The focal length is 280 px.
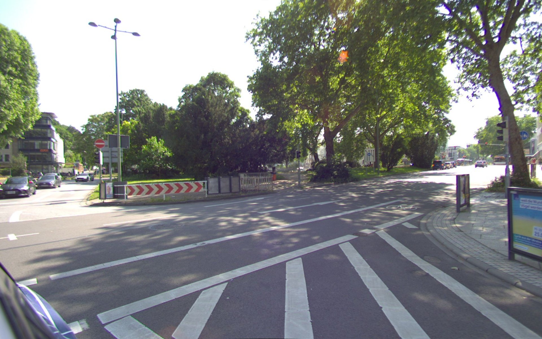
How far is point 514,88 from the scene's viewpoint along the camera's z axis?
18.1 m

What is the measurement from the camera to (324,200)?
12380 millimetres

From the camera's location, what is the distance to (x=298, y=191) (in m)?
18.2

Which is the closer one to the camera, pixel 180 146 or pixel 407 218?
pixel 407 218

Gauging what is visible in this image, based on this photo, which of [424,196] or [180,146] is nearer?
[424,196]

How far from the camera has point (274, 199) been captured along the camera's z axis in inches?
528

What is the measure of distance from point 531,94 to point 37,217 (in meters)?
27.2

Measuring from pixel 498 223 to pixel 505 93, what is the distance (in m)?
12.1

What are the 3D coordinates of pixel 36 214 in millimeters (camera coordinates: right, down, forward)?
(-9154, 1785, 11182)

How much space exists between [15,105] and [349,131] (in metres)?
60.8

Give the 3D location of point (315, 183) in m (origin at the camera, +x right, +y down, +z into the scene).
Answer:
(4.29, 1.25, 24.69)

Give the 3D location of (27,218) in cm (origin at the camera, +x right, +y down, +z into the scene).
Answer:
(-849, 173, 999)

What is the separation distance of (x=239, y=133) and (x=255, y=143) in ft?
6.94

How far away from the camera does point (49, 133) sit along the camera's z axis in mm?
79969

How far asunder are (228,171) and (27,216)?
1730 cm

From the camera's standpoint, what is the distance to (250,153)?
27.8 m

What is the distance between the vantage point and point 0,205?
613 inches

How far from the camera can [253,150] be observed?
89.6ft

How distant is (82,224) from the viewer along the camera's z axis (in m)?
8.31

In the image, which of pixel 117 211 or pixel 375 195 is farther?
pixel 375 195

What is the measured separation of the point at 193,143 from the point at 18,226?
59.7 feet

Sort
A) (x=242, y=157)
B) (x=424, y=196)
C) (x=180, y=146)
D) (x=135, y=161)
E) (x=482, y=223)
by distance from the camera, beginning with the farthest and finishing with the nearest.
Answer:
(x=135, y=161), (x=242, y=157), (x=180, y=146), (x=424, y=196), (x=482, y=223)

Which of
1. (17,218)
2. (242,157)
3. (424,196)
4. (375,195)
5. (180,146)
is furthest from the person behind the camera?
(242,157)
